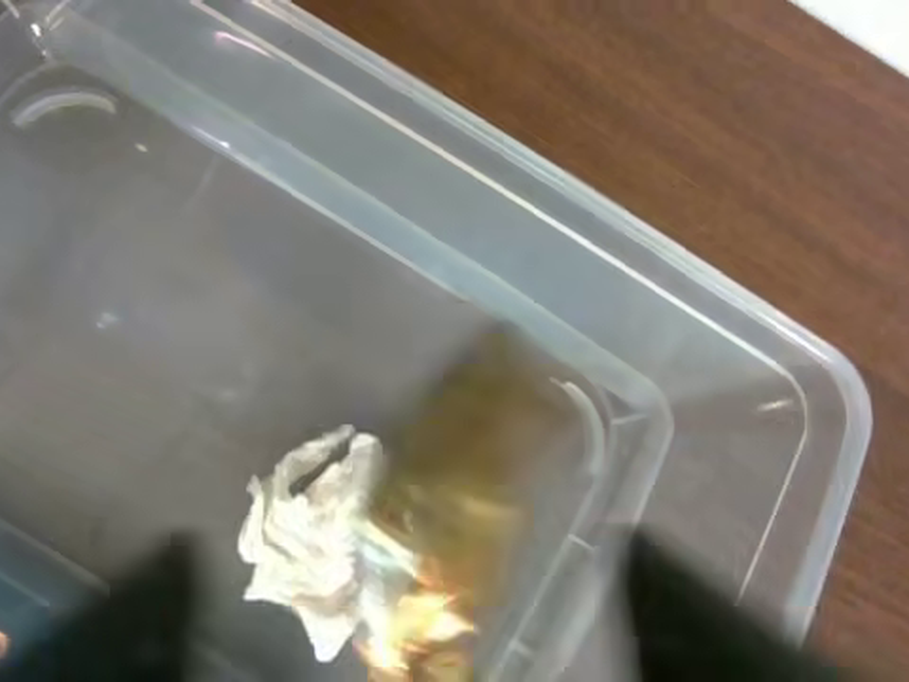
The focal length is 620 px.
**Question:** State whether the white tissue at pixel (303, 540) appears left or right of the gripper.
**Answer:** Left.

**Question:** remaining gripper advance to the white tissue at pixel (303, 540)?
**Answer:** 8.7 centimeters.

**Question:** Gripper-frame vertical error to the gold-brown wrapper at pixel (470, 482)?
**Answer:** 8.8 centimeters down.

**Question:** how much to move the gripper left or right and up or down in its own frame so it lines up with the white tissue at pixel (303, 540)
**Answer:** 3.7 centimeters left; 8.0 centimeters down.

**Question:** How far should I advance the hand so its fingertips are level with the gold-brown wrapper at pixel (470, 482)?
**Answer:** 12.9 centimeters.

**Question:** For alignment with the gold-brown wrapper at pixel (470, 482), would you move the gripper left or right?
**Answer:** Right.

